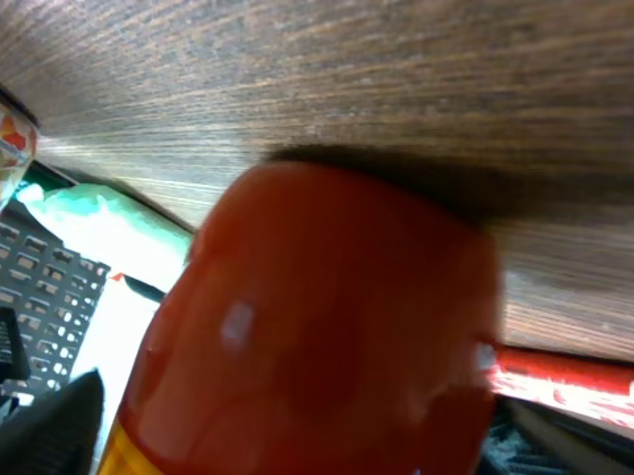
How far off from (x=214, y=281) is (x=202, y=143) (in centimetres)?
3.4

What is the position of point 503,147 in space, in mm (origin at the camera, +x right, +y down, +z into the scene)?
(20, -10, 49)

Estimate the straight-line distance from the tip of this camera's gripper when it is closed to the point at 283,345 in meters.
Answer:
0.042

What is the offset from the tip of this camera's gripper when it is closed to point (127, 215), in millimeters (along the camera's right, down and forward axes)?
(-70, -44, 80)

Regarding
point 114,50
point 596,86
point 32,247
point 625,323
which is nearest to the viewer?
point 596,86

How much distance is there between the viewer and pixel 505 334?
0.439 ft

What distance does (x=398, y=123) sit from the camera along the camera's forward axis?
0.172 ft

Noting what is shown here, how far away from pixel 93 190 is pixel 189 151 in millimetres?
101

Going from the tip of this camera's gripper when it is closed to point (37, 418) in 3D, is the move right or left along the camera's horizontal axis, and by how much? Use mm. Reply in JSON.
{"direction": "left", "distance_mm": 36}

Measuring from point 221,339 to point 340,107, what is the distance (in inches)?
1.40

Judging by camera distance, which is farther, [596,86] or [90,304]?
[90,304]

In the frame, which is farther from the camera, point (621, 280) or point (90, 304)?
point (90, 304)

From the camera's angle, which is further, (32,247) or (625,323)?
(32,247)

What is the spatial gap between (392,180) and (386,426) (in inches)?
1.39

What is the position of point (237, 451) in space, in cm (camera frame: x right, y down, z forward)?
(-1.1, 2.9, 5.6)

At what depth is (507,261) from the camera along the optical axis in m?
0.080

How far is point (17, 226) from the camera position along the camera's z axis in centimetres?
47.7

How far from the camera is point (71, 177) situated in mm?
203

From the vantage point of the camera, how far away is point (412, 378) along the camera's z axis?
0.060 metres

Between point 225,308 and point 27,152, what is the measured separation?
0.103 m

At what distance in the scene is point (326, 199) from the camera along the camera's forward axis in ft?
0.205

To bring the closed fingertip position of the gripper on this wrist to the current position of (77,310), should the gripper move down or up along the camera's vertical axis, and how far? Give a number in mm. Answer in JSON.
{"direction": "down", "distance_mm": 63}

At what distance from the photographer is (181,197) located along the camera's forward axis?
0.466 feet

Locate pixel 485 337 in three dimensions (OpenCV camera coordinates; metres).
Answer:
(0.026, 0.015, 0.069)

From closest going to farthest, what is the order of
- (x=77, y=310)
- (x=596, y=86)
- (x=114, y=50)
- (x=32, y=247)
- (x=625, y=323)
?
(x=596, y=86) < (x=114, y=50) < (x=625, y=323) < (x=32, y=247) < (x=77, y=310)

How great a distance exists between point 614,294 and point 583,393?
0.196 ft

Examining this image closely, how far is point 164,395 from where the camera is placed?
2.44 inches
